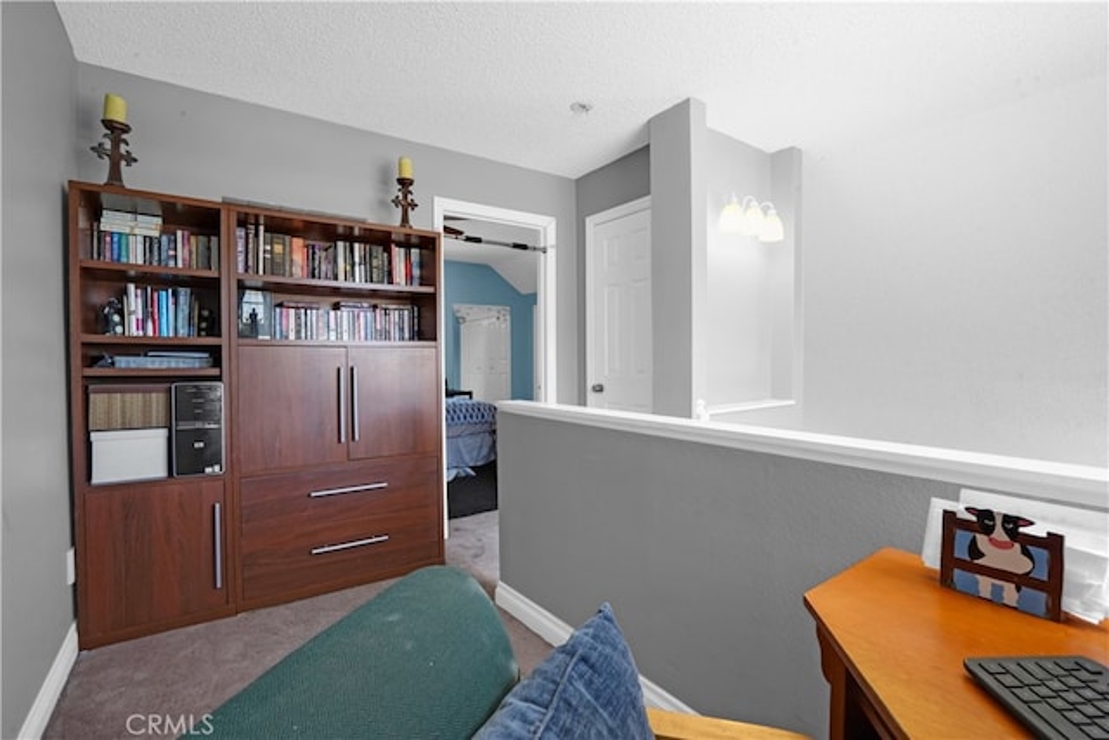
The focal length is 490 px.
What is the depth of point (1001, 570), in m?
0.735
